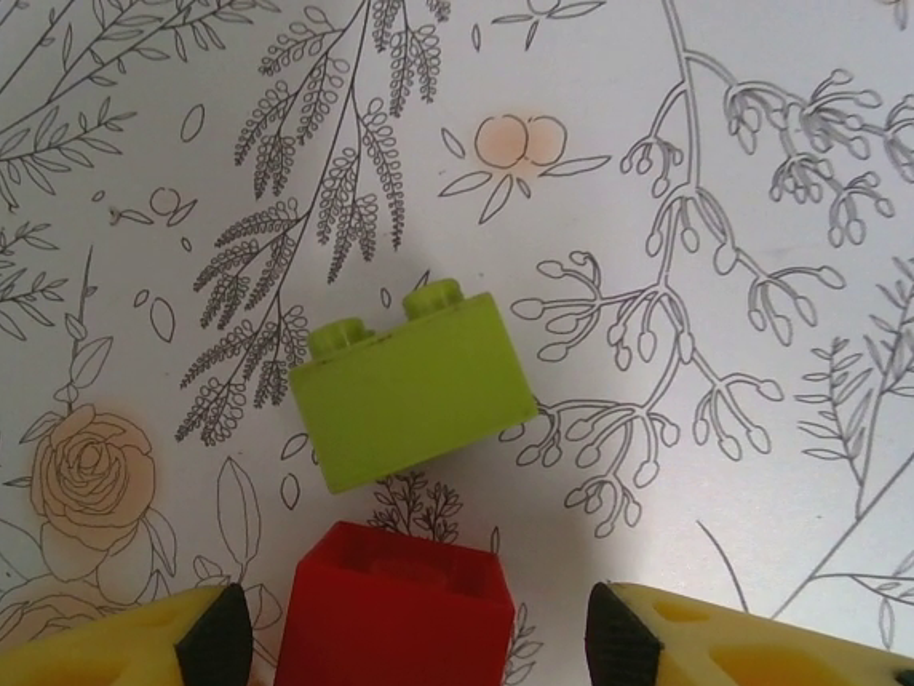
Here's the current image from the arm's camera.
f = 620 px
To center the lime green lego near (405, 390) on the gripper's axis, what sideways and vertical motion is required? 0.1 inches left, then 1.3 inches up
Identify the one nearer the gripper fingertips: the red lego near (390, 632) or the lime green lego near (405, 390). the red lego
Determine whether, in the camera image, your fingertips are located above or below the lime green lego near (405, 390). below
